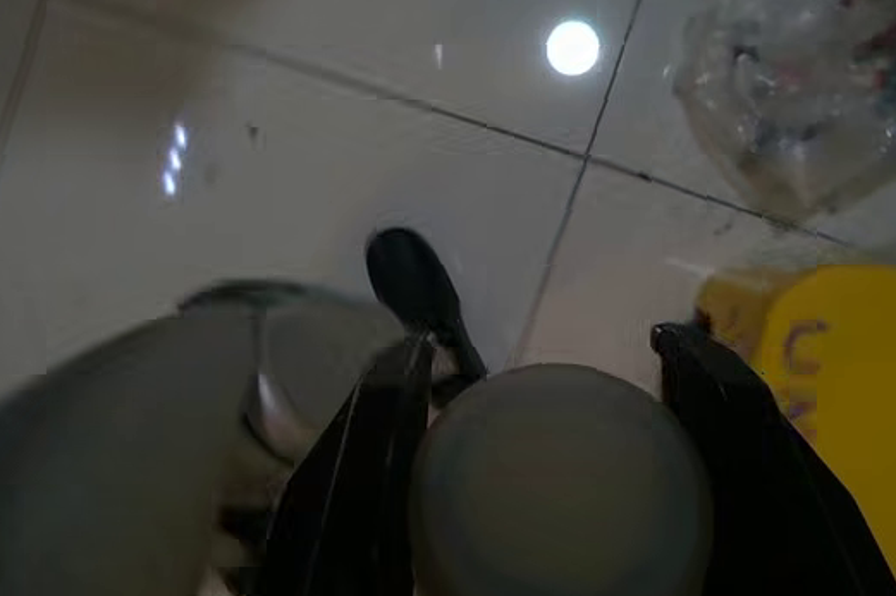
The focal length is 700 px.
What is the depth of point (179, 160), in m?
0.676
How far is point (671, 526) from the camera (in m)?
0.075
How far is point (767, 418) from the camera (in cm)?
7.8
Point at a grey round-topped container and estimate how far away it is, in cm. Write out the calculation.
Location: (561, 507)
Edge pixels: (410, 506), (709, 506)
Apparent size = 709 − 410 = 299 px
Physical size ≈ 3.4 cm
Depth = focal length × physical size / apparent size = 700 × 3.4 / 299 = 8.0 cm
